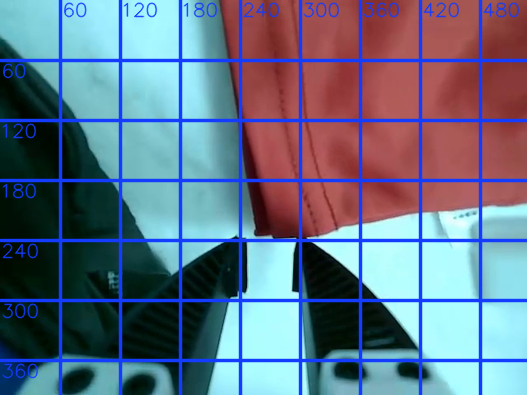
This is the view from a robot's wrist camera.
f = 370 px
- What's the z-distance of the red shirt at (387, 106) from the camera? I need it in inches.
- around 4.8 in
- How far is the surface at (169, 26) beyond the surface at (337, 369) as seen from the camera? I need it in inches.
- around 1.5 in
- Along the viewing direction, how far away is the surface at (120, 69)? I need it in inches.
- around 4.6 in
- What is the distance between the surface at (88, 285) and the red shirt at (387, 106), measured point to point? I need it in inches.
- around 4.5 in
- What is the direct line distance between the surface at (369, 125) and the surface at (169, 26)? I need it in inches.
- around 2.7 in
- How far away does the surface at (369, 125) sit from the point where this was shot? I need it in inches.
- around 4.8 in
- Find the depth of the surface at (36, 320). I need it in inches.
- around 4.6 in
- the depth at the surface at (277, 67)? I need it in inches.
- around 4.4 in
